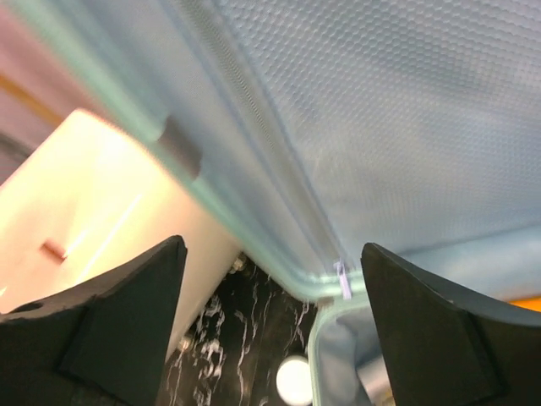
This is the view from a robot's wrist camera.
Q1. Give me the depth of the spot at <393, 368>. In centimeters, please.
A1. It's roughly 11.0 cm from the lens.

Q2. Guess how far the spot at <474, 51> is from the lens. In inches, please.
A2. That's 5.8 in.

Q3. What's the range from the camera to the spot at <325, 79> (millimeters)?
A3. About 162 mm from the camera.

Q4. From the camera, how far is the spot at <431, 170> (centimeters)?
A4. I'd estimate 21.1 cm.

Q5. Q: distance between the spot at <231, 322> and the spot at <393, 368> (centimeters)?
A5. Close to 35.5 cm.

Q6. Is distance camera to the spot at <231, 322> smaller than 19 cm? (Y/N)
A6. N

